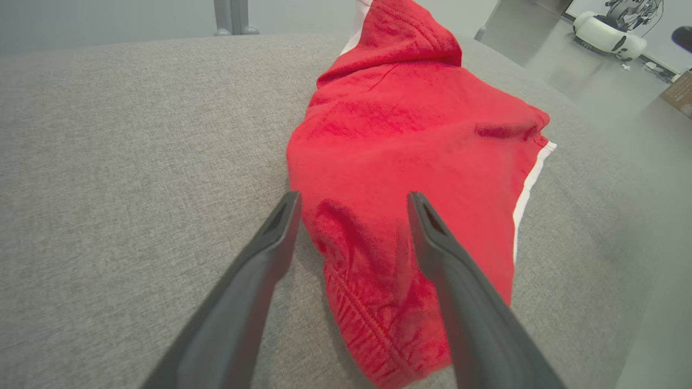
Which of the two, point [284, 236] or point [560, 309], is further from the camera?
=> point [560, 309]
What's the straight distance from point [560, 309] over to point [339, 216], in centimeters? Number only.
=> 17
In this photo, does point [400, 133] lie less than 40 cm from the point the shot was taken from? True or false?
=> True
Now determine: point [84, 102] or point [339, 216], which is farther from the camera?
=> point [84, 102]
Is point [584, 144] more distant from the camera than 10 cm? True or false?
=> True
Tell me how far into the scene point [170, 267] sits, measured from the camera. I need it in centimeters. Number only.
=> 12
